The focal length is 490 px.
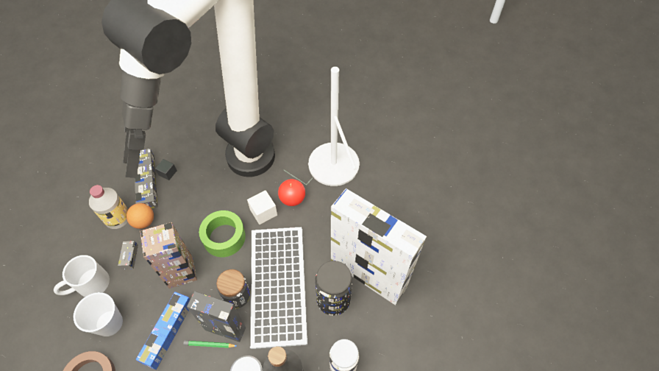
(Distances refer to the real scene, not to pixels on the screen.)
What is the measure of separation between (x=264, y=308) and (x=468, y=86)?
941mm

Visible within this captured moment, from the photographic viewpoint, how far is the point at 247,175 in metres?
1.372

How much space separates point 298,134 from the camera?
1.463m

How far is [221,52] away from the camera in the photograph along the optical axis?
107.8 centimetres

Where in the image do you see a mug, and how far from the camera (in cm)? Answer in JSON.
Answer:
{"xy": [81, 274], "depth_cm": 121.9}

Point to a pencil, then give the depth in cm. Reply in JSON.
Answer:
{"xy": [207, 344], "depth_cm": 113.0}

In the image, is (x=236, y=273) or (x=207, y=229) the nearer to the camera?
(x=236, y=273)

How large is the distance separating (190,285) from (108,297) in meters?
0.187

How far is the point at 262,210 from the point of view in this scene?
1265 millimetres

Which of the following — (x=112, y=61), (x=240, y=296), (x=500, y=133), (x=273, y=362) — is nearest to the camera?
(x=273, y=362)

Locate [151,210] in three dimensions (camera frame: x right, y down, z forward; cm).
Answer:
(-46.6, 6.5, 128.2)

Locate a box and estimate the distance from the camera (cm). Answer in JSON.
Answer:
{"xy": [168, 255], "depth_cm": 107.0}

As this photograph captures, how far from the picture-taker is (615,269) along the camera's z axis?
1.236 m

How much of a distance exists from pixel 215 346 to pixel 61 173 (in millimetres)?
694

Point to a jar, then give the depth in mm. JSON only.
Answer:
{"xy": [333, 288], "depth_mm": 1052}

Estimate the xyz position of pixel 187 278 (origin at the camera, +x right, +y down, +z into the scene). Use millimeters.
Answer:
(-346, 228, 1197)

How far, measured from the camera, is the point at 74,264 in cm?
117.9

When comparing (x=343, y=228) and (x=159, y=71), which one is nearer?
(x=159, y=71)

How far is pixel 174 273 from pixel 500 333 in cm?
78.0

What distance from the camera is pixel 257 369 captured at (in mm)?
994

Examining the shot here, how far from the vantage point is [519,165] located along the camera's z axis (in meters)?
1.404
